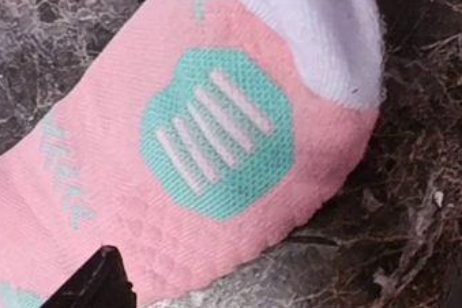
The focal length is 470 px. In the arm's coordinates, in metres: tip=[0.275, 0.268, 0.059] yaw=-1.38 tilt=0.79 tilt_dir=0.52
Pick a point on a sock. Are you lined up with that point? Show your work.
Sock: at (221, 117)
Going straight down, the gripper lands at: (347, 227)
Offset right in the image ≈ -0.032 m
Offset up in the image ≈ 0.031 m
Image right, in the arm's axes = (cos(yaw), sin(yaw)) = (cos(-1.38), sin(-1.38)) = (0.190, -0.982)
Image up, in the arm's axes = (-sin(yaw), cos(yaw)) = (0.982, 0.190)
Move = offset right · image right + offset up · image up = -0.032 · (0.190, -0.982) + 0.031 · (0.982, 0.190) = (0.024, 0.037) m
New position = tip + move = (0.275, 0.268) + (0.024, 0.037) = (0.299, 0.305) m
Distance to move = √(0.024² + 0.037²) = 0.044 m
Lined up (within 0.02 m)? 0.044 ≥ 0.02, so no
